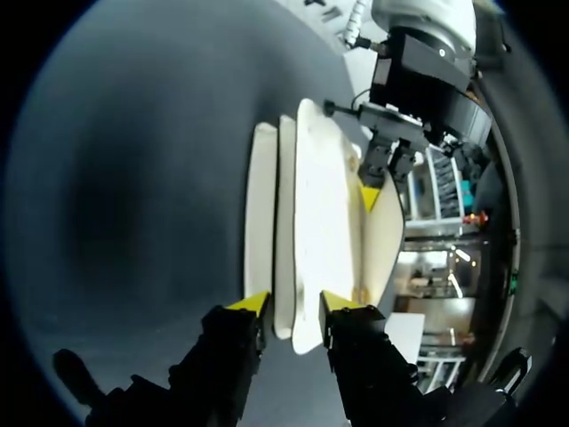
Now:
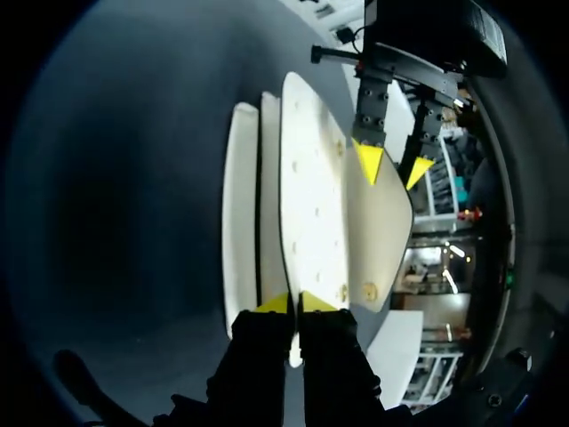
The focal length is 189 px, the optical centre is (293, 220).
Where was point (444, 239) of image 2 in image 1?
[450, 243]
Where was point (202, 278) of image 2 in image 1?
[219, 276]
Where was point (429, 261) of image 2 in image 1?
[435, 265]
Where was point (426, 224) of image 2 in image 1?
[432, 228]
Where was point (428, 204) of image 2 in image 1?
[435, 207]
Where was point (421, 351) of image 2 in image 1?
[423, 355]
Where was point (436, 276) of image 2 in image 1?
[442, 280]
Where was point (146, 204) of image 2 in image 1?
[172, 211]
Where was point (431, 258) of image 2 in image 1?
[437, 262]
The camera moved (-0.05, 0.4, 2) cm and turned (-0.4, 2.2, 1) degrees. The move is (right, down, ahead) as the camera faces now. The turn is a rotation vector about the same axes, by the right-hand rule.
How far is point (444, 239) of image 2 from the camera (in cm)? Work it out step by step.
Same point in image 1: (450, 243)
Lens distortion: too large to triangulate
Depth ≈ 198.6 cm
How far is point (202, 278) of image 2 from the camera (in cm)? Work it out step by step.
Same point in image 1: (219, 276)
Lens distortion: too large to triangulate
Depth ≈ 10.8 cm
